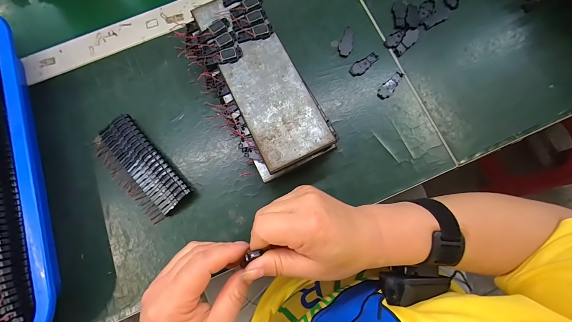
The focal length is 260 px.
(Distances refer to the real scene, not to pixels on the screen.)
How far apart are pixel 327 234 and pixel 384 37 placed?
26.7 centimetres

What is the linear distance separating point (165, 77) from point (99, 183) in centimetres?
14.5

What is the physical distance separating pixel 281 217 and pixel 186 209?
137mm

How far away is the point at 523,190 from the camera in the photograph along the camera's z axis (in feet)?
2.786

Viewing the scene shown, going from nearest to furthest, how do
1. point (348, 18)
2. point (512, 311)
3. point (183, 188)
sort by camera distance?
point (512, 311) < point (183, 188) < point (348, 18)

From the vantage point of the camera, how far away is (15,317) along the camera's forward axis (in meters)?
0.219

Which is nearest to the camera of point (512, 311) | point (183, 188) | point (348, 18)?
point (512, 311)

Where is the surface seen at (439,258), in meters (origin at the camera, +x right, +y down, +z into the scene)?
(0.132, 0.084, 0.224)

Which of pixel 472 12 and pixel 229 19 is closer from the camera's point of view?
pixel 229 19

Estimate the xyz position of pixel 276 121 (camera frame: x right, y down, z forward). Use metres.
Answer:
(-0.009, -0.038, 0.252)

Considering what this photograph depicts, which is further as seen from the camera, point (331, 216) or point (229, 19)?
point (229, 19)

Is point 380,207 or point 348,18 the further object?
point 348,18

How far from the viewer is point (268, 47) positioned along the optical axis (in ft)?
0.890

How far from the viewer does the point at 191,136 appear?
301mm

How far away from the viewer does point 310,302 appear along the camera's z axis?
304 mm

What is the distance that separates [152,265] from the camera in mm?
263

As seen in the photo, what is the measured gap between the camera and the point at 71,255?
27.5 cm

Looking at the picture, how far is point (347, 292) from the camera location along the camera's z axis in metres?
0.265

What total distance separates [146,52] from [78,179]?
171 mm

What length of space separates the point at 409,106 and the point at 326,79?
10.1 centimetres

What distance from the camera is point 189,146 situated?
0.298 m

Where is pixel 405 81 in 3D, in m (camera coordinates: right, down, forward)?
(0.143, -0.096, 0.310)

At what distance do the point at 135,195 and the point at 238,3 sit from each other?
0.238 metres
